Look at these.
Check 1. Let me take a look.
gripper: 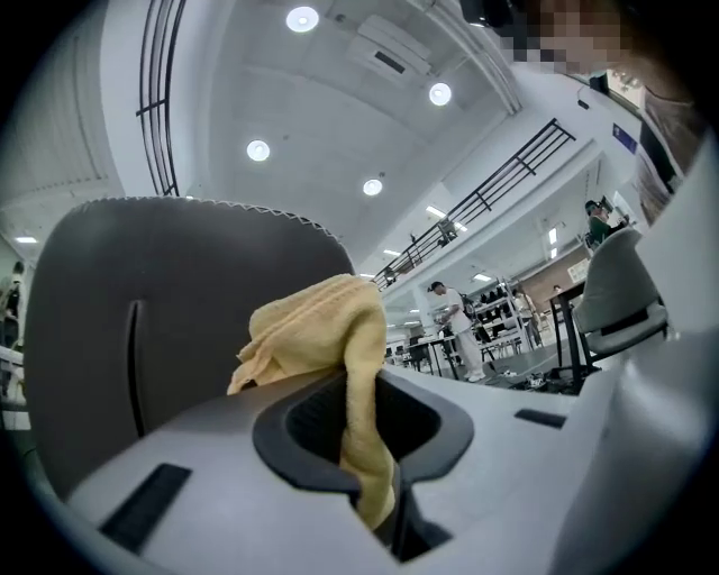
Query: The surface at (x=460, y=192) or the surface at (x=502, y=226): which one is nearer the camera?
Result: the surface at (x=502, y=226)
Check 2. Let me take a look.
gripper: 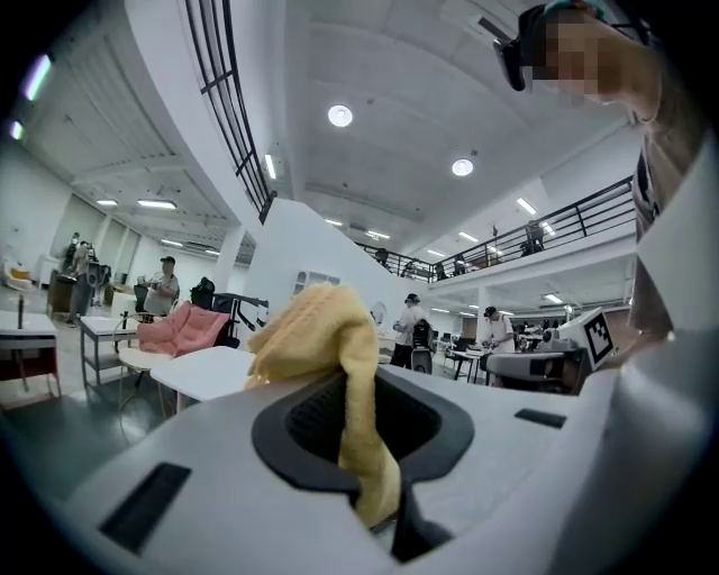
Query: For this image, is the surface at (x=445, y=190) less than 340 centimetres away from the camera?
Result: no
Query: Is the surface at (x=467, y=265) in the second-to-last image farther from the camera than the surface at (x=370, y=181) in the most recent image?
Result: no
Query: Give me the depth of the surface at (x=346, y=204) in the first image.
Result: 599 centimetres
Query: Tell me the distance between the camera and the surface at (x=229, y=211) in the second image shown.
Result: 230 centimetres
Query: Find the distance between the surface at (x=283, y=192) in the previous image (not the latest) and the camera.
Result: 509 centimetres
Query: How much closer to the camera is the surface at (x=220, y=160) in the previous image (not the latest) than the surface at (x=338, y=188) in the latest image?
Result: 318 centimetres
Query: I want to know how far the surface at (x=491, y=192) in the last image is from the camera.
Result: 419 centimetres
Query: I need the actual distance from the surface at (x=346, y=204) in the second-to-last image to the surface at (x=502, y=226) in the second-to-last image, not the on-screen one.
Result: 503 centimetres
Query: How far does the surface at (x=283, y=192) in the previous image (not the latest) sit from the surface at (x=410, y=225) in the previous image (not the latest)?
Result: 507 centimetres
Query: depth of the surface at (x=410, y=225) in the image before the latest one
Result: 675 centimetres
